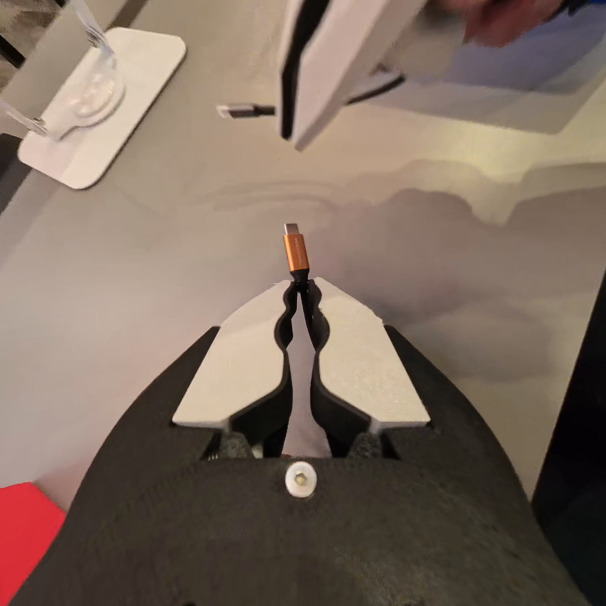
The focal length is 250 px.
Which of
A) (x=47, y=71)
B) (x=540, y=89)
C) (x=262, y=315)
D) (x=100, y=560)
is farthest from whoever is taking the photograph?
(x=47, y=71)

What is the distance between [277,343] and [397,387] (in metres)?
0.040

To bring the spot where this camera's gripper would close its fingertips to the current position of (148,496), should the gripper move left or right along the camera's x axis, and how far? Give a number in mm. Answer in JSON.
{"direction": "left", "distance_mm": 29}

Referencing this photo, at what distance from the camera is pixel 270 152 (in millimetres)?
242

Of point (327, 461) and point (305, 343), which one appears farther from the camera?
point (305, 343)

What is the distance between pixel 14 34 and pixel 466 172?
370.7 cm

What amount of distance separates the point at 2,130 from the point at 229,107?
428mm

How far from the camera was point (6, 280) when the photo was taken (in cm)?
28.5

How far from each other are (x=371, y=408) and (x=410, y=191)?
0.189 m

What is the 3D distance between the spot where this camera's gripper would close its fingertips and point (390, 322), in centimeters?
7.6

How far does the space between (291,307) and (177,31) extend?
43.6 cm

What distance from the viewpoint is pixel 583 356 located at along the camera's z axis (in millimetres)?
205

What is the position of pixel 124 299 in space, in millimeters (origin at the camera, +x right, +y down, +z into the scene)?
(-168, -3, 240)

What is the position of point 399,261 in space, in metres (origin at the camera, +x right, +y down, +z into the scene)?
(0.071, -0.031, 0.189)

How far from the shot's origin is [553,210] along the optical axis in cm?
17.2

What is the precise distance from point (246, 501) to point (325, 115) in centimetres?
12.0

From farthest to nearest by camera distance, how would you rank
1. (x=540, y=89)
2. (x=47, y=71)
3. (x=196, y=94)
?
(x=47, y=71), (x=196, y=94), (x=540, y=89)

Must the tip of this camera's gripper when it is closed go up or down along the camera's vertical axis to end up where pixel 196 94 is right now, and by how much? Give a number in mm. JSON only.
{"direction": "up", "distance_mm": 225}

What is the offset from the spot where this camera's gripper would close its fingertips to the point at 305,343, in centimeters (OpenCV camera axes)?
(0.1, 4.1, 4.8)

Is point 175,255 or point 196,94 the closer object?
point 175,255

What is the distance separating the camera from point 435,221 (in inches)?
7.47

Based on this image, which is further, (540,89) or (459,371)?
(540,89)

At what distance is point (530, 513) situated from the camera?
0.048 meters

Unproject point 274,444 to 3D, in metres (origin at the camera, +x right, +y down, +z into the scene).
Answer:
(-0.020, 0.099, 0.177)

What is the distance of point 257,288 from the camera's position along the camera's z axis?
211 mm

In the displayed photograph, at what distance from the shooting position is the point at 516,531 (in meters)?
0.046

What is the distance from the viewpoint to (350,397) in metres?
0.068
